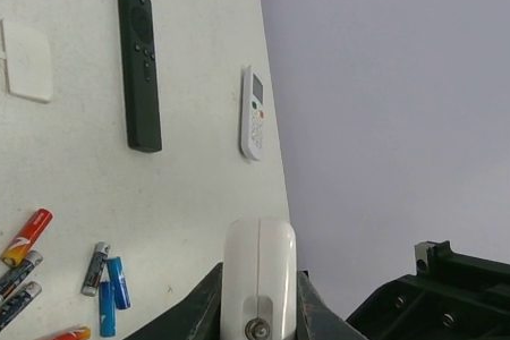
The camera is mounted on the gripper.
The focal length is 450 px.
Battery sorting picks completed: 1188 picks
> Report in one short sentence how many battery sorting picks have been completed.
1188 picks have been completed.
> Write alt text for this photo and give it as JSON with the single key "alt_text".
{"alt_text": "A wrist camera view of a pale tabletop with two remote controls and several loose batteries."}
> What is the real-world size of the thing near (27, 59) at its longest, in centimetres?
approximately 5.0 centimeters
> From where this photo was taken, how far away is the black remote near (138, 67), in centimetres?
approximately 40.0 centimeters
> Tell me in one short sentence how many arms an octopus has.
An octopus has eight arms.
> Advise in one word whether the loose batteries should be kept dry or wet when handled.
Dry
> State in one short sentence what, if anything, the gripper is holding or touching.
The gripper appears to have a smooth white object with a round metal piece at its end between its dark fingers.
